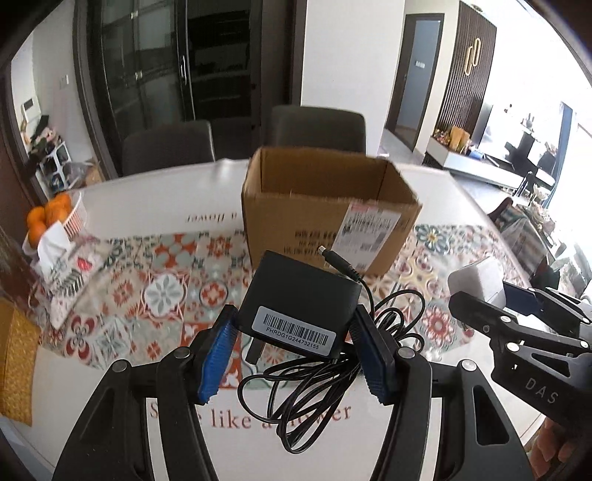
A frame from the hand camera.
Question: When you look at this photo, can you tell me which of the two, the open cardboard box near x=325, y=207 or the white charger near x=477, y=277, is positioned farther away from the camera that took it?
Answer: the open cardboard box

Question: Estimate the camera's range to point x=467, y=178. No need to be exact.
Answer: 235 cm

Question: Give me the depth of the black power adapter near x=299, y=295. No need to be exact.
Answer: 10 cm

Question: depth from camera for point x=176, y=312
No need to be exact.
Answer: 32 cm

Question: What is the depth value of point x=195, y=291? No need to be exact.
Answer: 35 cm

